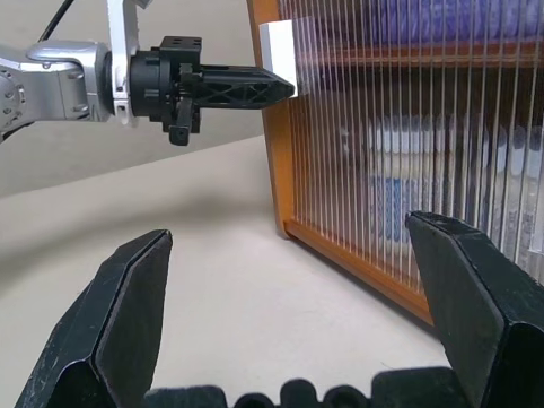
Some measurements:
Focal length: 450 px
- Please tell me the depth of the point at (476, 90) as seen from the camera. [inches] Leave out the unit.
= 7.9
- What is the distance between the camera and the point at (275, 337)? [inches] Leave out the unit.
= 10.0
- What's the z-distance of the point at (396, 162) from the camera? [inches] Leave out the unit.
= 10.1
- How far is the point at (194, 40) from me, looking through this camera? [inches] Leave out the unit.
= 12.0
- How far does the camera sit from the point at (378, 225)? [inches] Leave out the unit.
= 11.0
